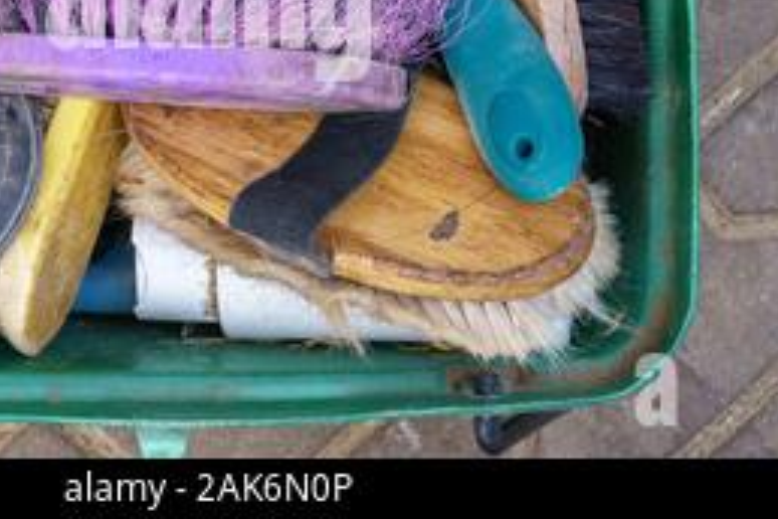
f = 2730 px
Does the oval wooden brush at (390,209) fit in 20 cm of space side to side? -> Yep.
Okay, and how long is the worn wooden brush at (408,312)? Use a full sentence. -> The real-world length of the worn wooden brush at (408,312) comes to approximately 20.2 cm.
From the worn wooden brush at (408,312), how far is the green plastic box at (104,354)? Use a full sentence. -> As the crow flies, the worn wooden brush at (408,312) to the green plastic box at (104,354) is 13.6 cm.
How long is the oval wooden brush at (390,209)? Use a full sentence. -> The actual length of the oval wooden brush at (390,209) is close to 19.2 cm.
